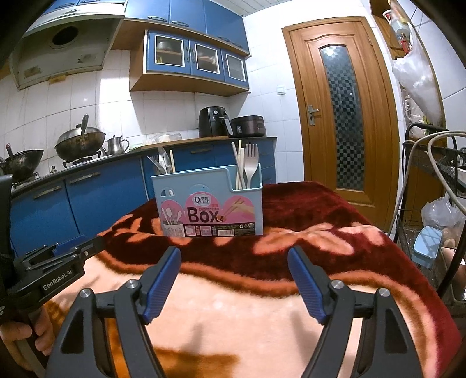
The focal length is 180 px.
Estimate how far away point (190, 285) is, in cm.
18.1
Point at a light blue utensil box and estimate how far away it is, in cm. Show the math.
Pixel: (198, 202)
Endpoints: (206, 168), (209, 236)
Size in pixels = sqrt((209 - 206)^2 + (236 - 168)^2) = 68 px
Physical size ≈ 11.1 cm
Depth = focal length * physical size / size in pixels = 180 * 11.1 / 68 = 29.4 cm
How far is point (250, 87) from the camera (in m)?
1.543
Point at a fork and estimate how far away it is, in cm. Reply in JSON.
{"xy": [251, 158], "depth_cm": 31.1}
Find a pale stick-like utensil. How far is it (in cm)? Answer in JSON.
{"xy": [238, 166], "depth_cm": 31.3}
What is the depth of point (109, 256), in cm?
24.6
